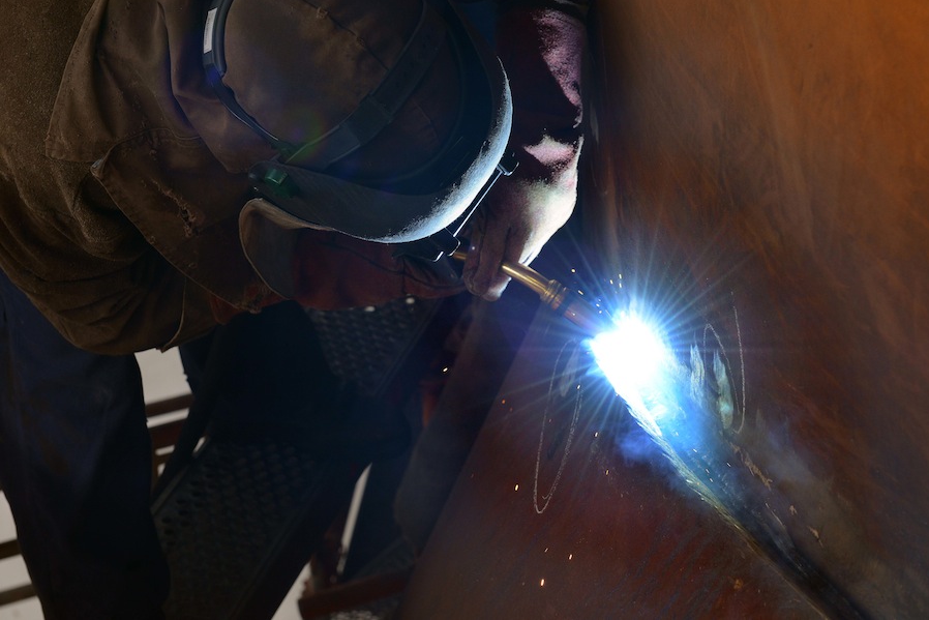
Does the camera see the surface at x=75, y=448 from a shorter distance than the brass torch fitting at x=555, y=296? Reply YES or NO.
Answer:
NO.
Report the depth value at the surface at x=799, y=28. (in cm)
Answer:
About 80.5 centimetres.
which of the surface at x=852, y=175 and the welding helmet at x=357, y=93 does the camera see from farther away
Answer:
The welding helmet at x=357, y=93.
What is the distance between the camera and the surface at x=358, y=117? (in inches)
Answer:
About 41.5 inches.
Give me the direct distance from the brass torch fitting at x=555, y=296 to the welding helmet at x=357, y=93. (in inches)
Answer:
About 9.8 inches.
